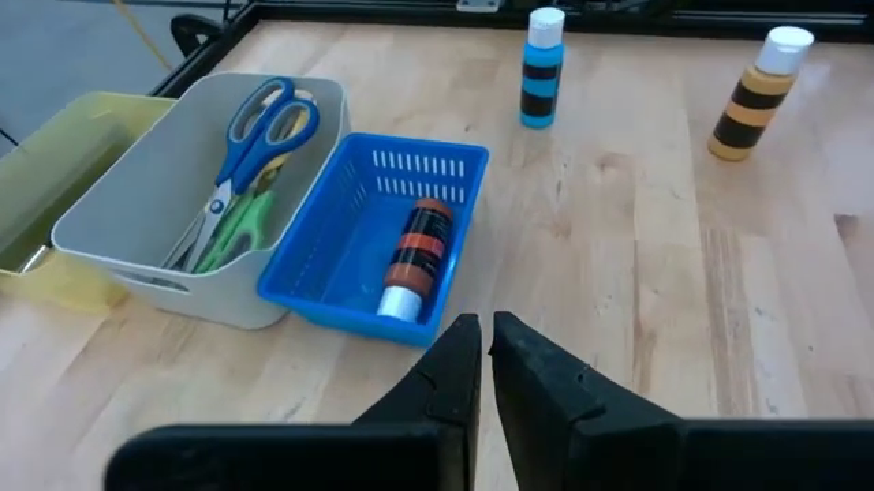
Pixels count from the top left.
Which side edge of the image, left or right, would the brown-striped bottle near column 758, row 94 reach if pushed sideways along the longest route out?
left
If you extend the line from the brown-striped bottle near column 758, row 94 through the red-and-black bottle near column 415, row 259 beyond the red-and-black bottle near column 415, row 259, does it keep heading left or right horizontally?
left
